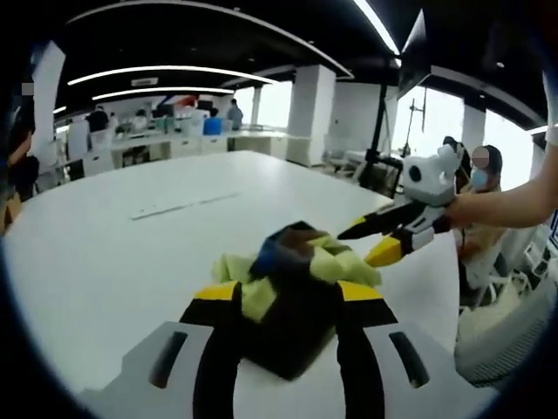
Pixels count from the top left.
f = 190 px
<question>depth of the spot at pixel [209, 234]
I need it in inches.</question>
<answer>12.4</answer>
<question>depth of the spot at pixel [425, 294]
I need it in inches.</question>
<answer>8.2</answer>
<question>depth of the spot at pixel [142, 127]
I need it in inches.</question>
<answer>140.2</answer>
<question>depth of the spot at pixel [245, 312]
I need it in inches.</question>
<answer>5.9</answer>
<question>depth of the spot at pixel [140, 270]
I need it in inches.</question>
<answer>7.9</answer>
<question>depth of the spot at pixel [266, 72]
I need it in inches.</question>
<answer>159.6</answer>
